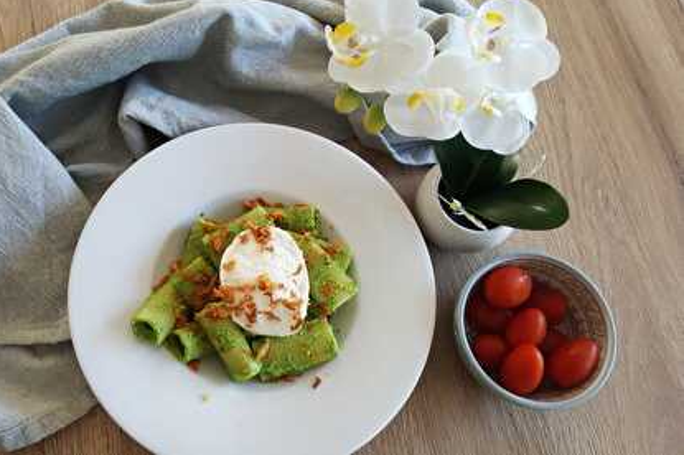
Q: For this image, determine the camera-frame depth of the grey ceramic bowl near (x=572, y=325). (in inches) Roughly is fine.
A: 32in.
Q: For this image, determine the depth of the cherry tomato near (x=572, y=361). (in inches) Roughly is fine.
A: 31in.
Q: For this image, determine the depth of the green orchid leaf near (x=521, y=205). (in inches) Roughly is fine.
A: 31in.
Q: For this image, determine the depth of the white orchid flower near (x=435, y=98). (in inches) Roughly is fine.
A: 27in.
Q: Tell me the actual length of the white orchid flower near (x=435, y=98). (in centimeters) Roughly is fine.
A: 7cm.
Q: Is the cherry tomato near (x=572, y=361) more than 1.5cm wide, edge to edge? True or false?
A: True.
